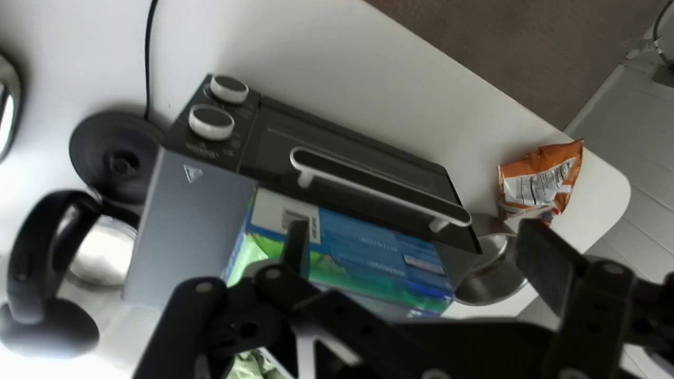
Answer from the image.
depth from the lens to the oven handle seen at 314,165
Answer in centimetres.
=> ~36 centimetres.
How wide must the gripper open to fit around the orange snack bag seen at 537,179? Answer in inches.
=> ~4 inches.
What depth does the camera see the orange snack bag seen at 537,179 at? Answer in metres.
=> ~0.58 metres.
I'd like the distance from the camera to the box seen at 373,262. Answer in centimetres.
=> ~33 centimetres.
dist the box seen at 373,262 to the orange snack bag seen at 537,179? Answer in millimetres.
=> ~368 millimetres.
